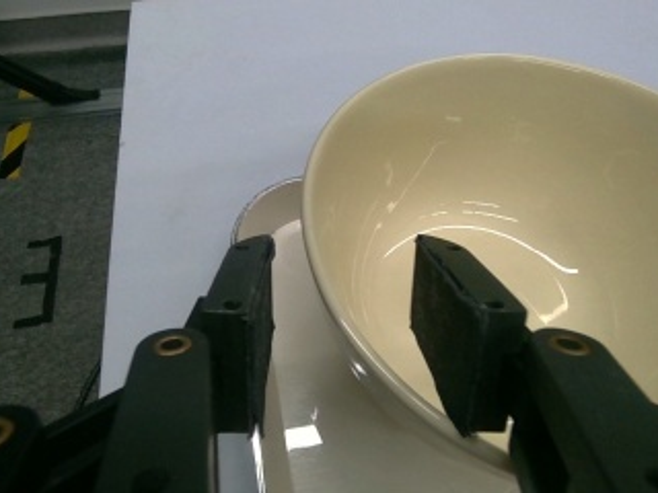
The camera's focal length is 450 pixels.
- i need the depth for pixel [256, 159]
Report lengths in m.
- approximately 0.203m
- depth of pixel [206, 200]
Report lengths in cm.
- approximately 18.9cm
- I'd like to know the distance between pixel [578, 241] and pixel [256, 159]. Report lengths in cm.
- approximately 13.2cm
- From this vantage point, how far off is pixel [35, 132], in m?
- approximately 1.049m
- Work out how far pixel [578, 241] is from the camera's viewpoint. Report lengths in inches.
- approximately 6.2in
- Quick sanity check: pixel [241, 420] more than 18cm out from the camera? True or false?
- false
